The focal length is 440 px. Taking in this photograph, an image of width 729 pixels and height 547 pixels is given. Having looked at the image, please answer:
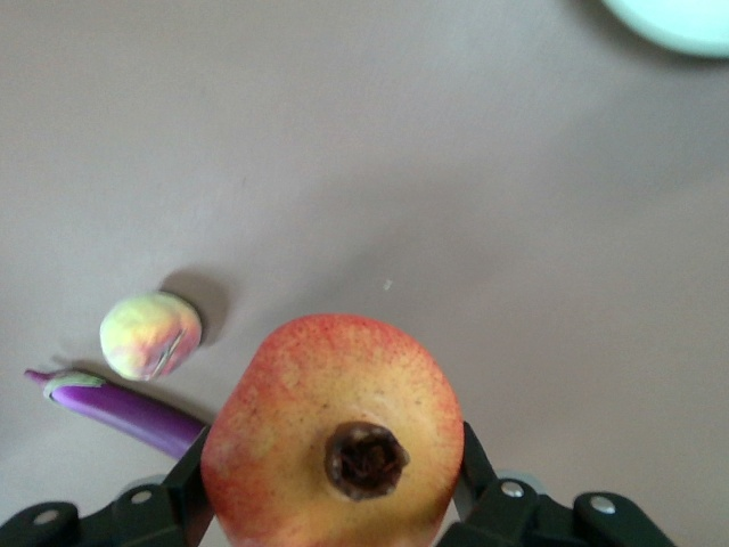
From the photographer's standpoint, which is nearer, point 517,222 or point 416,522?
point 416,522

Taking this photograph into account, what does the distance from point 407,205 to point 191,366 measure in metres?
0.27

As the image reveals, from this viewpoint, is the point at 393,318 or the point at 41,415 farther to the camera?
the point at 41,415

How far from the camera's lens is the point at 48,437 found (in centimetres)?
49.8

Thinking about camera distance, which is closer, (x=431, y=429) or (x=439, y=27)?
(x=431, y=429)

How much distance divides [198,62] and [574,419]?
0.44 m

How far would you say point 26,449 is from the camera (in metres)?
0.51

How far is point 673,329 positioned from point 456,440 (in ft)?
1.07

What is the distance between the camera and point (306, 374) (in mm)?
111

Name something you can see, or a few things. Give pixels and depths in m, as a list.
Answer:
- fruit (342, 433): 0.104 m

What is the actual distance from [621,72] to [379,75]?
166mm

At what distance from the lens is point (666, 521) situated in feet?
1.38

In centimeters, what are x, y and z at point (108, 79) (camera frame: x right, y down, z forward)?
(-20.8, -15.7, 35.0)

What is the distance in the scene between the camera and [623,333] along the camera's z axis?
363 mm

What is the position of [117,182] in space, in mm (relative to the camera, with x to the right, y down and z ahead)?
(-217, -80, 380)

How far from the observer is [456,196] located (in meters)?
0.34

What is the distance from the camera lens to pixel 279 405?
0.11 meters

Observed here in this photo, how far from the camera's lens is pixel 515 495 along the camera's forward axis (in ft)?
0.34
